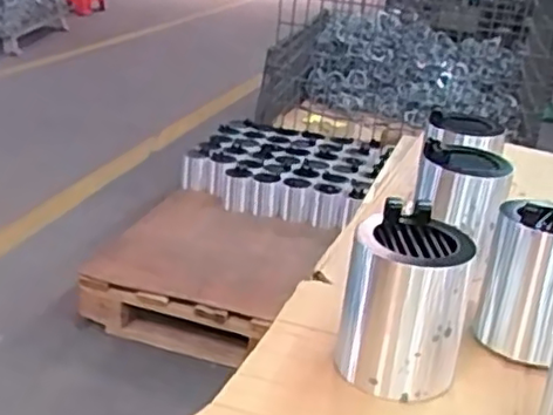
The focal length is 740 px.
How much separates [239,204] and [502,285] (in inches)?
72.53

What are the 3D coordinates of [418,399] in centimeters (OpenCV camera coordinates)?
(10.3, 13.9, 53.8)

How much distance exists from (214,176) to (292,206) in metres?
0.280

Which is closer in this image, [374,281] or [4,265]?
[374,281]

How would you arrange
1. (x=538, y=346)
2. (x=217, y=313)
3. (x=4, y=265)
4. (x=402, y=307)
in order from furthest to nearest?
(x=4, y=265), (x=217, y=313), (x=538, y=346), (x=402, y=307)

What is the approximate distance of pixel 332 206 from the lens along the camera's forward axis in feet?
7.765

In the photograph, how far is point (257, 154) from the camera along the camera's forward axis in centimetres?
260.0

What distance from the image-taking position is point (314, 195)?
2.352 meters

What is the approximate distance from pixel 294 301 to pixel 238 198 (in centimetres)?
176.4

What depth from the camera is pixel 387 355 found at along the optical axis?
53.2cm

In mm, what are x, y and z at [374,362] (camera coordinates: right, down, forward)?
(70, 112, 535)

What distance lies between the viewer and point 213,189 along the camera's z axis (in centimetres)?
244.8

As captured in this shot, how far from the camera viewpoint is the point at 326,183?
7.708 feet

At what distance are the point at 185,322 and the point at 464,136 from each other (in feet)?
3.842

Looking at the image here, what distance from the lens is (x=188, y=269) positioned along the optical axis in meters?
1.962

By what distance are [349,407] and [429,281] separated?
4.17 inches

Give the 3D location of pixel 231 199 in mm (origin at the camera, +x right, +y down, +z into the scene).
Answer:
(-146, -25, 2416)

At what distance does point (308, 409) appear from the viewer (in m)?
0.519

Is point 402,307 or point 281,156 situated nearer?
point 402,307

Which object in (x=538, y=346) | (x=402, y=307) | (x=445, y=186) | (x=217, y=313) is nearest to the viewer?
(x=402, y=307)

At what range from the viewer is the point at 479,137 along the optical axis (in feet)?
2.677

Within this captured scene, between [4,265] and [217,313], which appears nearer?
[217,313]

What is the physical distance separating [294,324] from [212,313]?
1.190 meters
